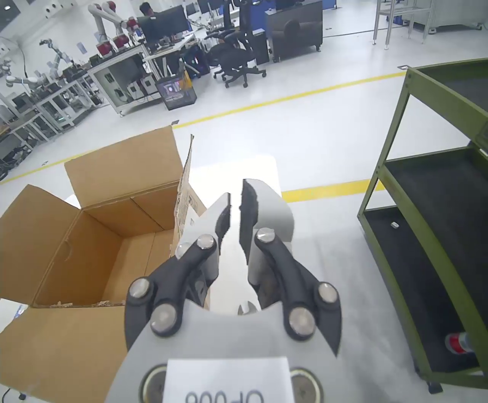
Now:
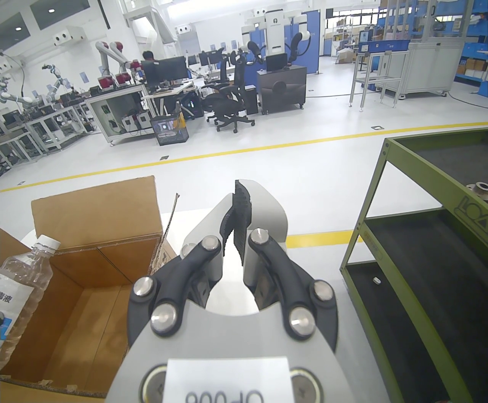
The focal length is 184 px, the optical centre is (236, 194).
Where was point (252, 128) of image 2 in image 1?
[264, 79]
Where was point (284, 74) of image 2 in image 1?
[297, 12]
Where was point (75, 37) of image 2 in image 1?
[65, 6]
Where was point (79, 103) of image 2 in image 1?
[82, 76]
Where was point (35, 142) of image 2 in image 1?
[48, 122]
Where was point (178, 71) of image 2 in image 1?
[177, 23]
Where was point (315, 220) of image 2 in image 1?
[333, 172]
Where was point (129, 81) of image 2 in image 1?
[127, 44]
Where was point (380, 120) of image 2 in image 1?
[408, 58]
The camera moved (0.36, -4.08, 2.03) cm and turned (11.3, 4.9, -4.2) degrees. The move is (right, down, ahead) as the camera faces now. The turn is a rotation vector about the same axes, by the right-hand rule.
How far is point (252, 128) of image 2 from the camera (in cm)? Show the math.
Match in image 1: (264, 79)
Lens distortion: small
With the camera's turn undone = (264, 79) rotated by (-11.3, -4.9, 4.2) degrees = (252, 127)
Parallax in y = 127 − 128 = -1 px, too small to triangulate
Estimated depth ≈ 281.8 cm
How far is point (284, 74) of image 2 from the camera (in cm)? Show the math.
Match in image 1: (297, 12)
Lens distortion: too large to triangulate
Estimated depth ≈ 281.8 cm
